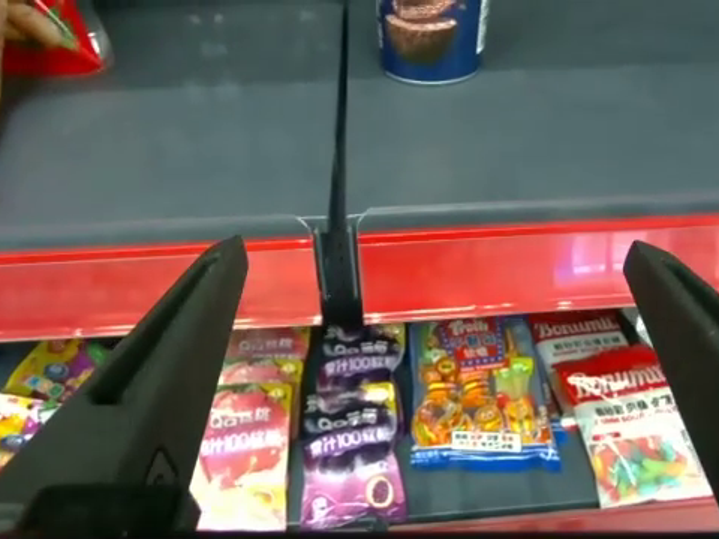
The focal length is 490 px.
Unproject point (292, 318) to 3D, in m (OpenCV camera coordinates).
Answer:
(-0.029, 0.022, 0.223)

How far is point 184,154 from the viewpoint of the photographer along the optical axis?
0.261 meters

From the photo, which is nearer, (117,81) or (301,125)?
(301,125)

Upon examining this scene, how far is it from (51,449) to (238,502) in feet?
1.672

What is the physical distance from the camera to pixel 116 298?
0.225 m

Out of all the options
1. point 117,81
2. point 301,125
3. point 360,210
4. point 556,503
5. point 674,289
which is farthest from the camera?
point 556,503

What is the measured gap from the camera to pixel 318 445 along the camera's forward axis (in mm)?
555

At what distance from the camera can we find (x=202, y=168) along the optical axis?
0.822 feet

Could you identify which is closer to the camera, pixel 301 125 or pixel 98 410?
pixel 98 410

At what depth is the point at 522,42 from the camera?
333 mm

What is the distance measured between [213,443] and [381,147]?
16.87 inches

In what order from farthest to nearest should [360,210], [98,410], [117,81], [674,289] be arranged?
[117,81]
[360,210]
[674,289]
[98,410]

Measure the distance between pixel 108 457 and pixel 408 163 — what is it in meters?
0.194

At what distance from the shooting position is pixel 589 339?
1.985 ft

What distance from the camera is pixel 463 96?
28.3cm

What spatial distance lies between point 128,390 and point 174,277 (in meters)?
0.145

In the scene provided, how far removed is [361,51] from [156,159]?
0.159m

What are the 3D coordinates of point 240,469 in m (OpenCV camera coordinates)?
(-0.127, 0.216, 0.537)

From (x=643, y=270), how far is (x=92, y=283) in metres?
0.214

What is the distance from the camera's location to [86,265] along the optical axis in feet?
0.720

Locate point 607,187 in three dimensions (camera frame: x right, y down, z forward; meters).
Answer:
(0.111, -0.037, 0.212)

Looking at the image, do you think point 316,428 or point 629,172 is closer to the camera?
point 629,172

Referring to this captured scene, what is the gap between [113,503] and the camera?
6.3 centimetres
